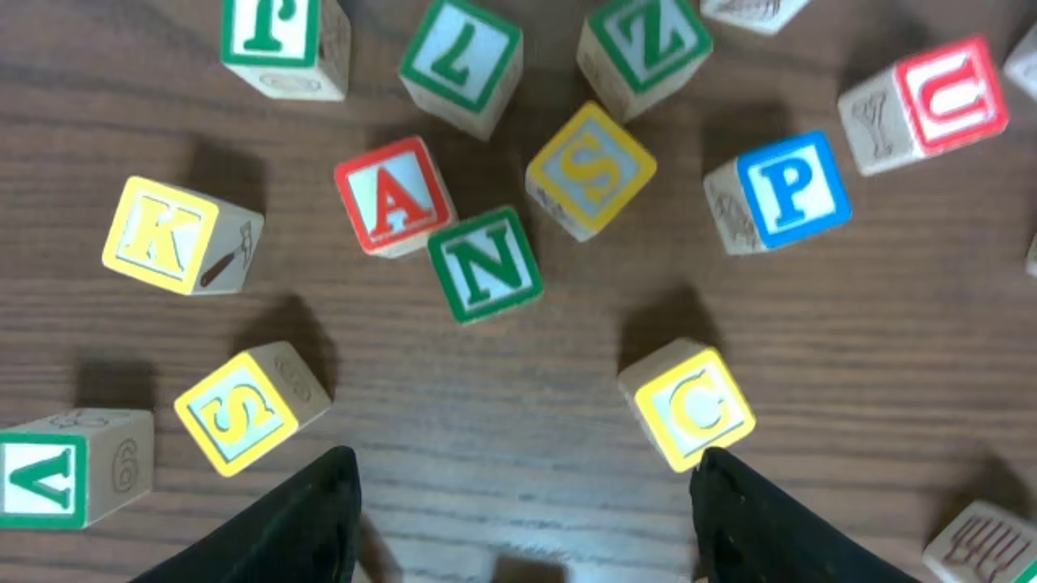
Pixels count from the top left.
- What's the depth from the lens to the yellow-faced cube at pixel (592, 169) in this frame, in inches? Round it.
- 6in
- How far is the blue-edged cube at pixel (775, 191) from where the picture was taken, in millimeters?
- 164mm
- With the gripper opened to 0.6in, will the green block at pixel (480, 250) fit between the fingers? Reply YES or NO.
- NO
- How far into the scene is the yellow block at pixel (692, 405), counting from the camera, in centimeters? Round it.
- 16cm
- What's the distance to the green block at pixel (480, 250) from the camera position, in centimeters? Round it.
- 16cm
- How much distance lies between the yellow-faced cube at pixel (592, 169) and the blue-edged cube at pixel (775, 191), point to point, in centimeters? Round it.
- 6cm
